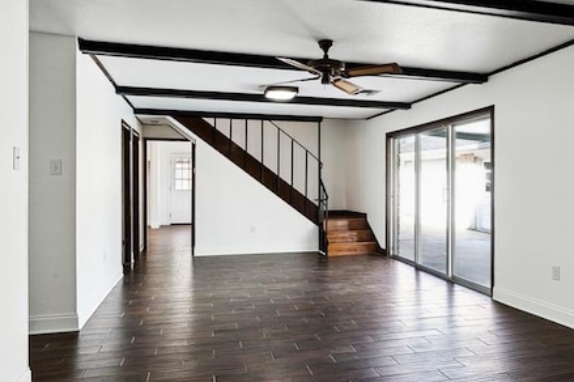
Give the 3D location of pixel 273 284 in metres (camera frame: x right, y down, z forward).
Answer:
(-0.15, 1.18, 6.17)

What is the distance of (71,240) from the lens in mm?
4261

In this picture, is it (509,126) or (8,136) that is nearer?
(8,136)

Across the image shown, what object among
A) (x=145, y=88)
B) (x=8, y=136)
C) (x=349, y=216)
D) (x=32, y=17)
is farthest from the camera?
(x=349, y=216)

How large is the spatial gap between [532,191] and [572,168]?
564 mm

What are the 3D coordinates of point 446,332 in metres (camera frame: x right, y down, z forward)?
(1.37, 1.21, 4.05)

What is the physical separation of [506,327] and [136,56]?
165 inches

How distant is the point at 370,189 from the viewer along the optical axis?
29.5 ft

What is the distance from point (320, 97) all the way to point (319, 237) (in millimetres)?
3045

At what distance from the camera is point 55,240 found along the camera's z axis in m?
4.25

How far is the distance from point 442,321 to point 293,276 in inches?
103

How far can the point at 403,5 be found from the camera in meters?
3.30

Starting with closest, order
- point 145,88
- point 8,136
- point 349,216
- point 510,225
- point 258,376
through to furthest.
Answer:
point 8,136 → point 258,376 → point 510,225 → point 145,88 → point 349,216

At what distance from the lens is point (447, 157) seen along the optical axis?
6.31 meters

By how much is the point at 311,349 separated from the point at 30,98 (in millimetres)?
3086

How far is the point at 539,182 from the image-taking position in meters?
4.53

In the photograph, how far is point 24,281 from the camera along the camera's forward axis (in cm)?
302

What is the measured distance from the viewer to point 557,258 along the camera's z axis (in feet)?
14.1

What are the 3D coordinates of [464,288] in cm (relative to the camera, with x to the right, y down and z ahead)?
(220, 120, 581)

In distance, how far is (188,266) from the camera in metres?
7.59

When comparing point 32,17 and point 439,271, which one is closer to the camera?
point 32,17

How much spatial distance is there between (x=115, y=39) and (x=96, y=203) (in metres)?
1.66
